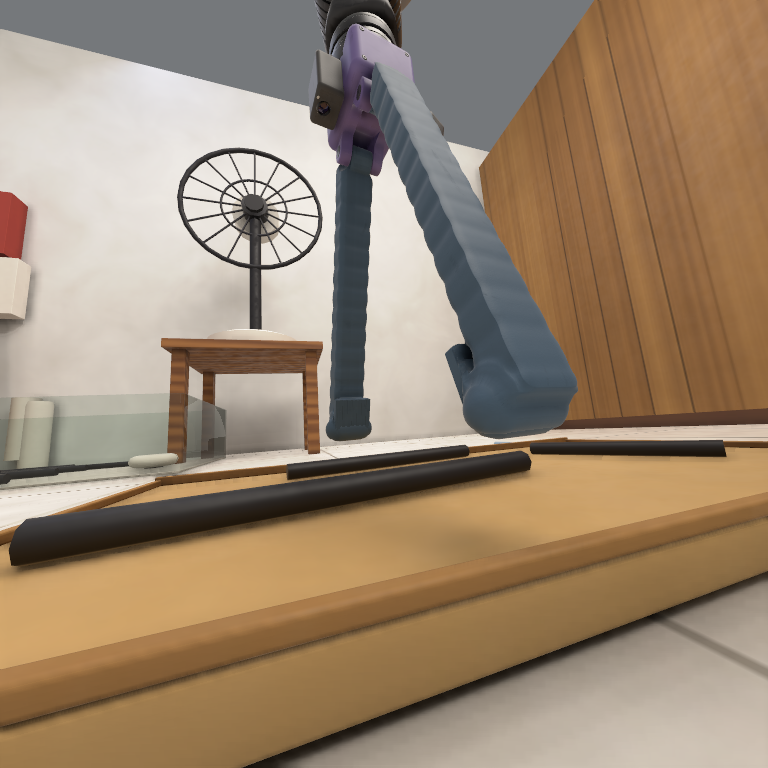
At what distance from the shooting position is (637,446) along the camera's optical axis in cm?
35.5

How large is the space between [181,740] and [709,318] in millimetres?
1871

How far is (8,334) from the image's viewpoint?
1.524 m

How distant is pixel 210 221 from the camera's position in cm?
191.9

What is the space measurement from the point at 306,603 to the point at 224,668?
21 mm

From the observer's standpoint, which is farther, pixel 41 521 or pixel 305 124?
pixel 305 124

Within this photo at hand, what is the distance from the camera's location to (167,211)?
1.852 meters

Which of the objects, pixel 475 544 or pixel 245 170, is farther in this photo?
pixel 245 170

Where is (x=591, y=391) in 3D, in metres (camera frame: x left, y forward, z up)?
(-1.223, 1.731, -0.044)

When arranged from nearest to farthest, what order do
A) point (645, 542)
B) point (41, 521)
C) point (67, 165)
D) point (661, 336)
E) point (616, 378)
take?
1. point (645, 542)
2. point (41, 521)
3. point (661, 336)
4. point (616, 378)
5. point (67, 165)

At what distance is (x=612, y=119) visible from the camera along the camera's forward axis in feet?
5.207

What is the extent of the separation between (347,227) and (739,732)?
0.343 metres

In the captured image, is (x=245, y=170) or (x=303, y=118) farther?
(x=303, y=118)

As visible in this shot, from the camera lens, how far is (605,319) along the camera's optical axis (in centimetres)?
164.5

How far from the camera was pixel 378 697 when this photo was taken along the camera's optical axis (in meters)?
0.078

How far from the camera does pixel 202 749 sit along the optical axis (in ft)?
0.217

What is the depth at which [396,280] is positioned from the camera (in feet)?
7.382

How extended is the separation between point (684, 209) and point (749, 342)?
0.645m

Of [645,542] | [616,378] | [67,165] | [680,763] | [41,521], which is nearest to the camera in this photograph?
[680,763]

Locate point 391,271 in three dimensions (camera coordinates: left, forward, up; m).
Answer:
(-0.057, 2.250, 0.862)

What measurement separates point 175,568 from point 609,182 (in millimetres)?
2314

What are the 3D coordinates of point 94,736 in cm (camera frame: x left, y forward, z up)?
(6.1, 6.1, -7.4)

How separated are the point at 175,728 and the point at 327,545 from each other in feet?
0.260
